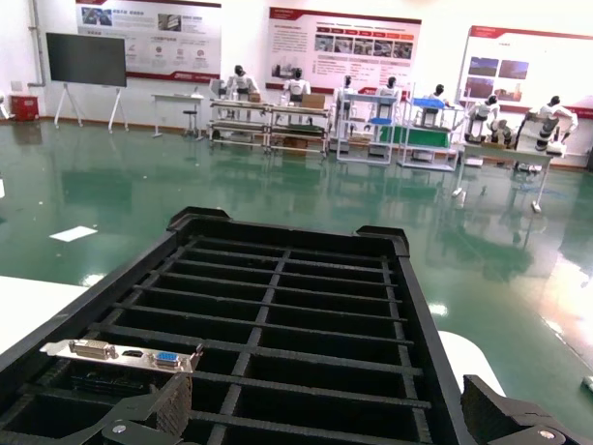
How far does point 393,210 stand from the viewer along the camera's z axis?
3.93 meters

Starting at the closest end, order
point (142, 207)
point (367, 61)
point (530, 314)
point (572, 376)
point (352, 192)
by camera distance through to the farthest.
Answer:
point (572, 376), point (530, 314), point (142, 207), point (352, 192), point (367, 61)

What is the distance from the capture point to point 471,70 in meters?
5.86

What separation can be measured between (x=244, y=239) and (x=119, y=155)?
5357 mm

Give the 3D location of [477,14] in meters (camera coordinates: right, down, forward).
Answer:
(2.787, -3.215, 5.715)

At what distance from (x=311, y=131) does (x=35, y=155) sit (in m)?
3.79

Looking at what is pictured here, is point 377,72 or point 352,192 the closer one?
point 352,192

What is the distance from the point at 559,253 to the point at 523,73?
3841 millimetres

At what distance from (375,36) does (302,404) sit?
6616mm

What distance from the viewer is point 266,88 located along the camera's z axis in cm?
641.3

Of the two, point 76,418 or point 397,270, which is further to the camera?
point 397,270

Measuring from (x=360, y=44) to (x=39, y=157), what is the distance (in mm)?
4903

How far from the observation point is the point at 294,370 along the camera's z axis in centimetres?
33.2

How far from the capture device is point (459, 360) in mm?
537

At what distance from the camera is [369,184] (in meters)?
4.88

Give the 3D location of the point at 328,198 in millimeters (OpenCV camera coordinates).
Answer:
(344, -255, 4092)

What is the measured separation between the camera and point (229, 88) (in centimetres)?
612.0

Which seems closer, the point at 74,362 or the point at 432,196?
the point at 74,362

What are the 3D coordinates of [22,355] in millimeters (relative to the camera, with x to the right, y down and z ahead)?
(-201, 98, 279)

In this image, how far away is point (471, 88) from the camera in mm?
5929

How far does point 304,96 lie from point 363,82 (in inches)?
42.28

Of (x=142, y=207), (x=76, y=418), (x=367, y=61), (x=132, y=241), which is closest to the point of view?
(x=76, y=418)

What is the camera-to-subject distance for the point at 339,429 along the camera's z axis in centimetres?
29.9
